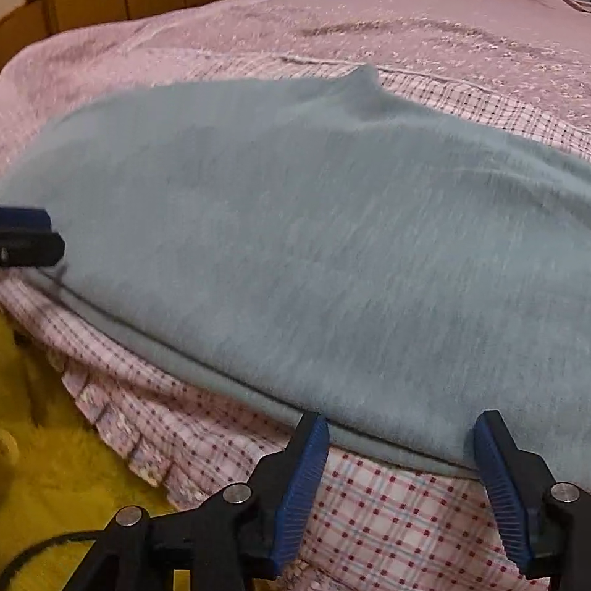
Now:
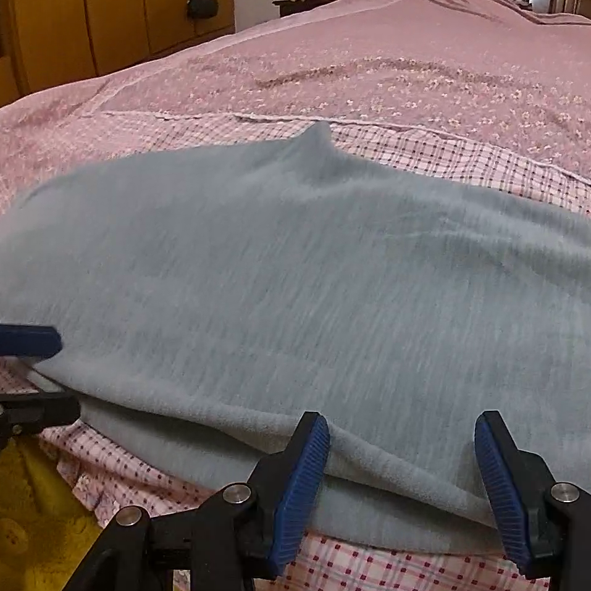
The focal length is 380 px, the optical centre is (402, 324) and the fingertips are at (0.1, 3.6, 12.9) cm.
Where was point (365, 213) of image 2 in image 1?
[411, 146]
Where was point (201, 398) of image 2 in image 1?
[233, 300]
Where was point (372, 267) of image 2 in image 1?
[417, 193]
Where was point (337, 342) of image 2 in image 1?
[378, 257]
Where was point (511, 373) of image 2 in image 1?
[548, 305]
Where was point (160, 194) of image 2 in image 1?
[202, 118]
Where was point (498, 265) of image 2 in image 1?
[539, 205]
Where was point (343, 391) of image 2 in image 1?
[382, 303]
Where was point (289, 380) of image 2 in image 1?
[326, 289]
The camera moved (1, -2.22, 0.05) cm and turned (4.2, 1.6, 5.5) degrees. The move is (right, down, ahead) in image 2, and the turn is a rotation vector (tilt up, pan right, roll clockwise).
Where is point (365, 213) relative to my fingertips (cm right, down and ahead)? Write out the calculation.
In image 1: (411, 146)
Lens distortion: too large to triangulate
Depth by eye ≈ 18.7 cm
Right of the camera ≈ -1.9 cm
Down from the camera ≈ -5.7 cm
From the fingertips = (right, down, depth) - fingertips = (-1.9, -5.7, 18.7) - (0.1, 3.6, 12.9) = (-2.0, -9.3, 5.8) cm
Would closing now pinch that exact spot? no
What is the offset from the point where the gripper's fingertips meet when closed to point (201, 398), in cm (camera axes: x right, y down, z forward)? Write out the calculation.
In image 1: (233, 300)
Lens distortion: too large to triangulate
Depth by eye ≈ 13.3 cm
Right of the camera ≈ -7.9 cm
Down from the camera ≈ 2.9 cm
From the fingertips = (right, down, depth) - fingertips = (-7.9, 2.9, 13.3) - (0.1, 3.6, 12.9) = (-8.0, -0.7, 0.4) cm
Would closing now pinch that exact spot? no
